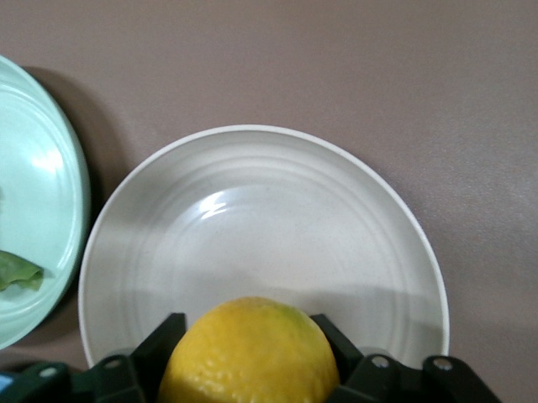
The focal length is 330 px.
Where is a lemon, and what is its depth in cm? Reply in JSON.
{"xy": [255, 350], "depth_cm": 10.4}
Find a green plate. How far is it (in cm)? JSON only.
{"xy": [44, 170], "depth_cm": 21.9}
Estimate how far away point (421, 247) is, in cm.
15.7
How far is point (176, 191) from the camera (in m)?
0.189
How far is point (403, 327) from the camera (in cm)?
16.6
